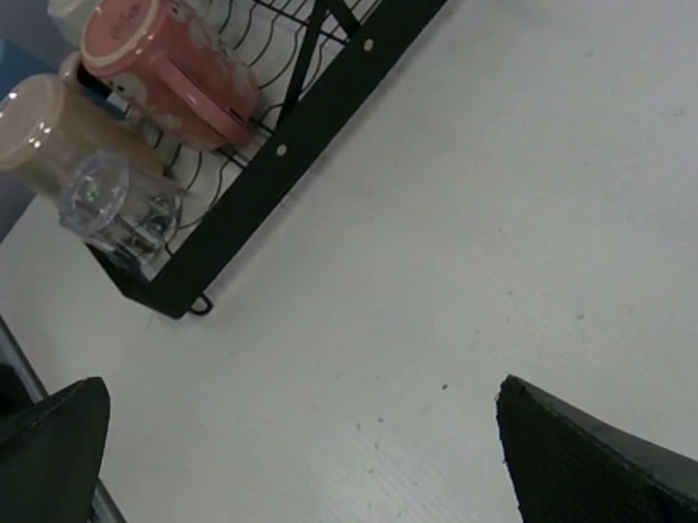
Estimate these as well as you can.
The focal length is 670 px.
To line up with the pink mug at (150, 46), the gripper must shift left.
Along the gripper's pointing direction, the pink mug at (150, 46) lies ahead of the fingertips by 0.337 m.
